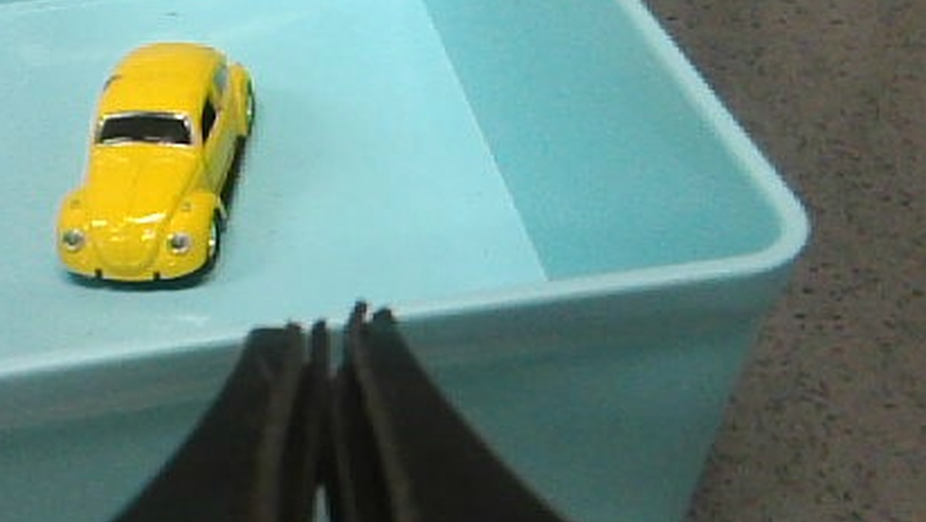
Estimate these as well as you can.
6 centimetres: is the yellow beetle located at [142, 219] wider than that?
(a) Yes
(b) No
b
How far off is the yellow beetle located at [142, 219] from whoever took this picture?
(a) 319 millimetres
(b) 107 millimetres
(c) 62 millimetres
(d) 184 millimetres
a
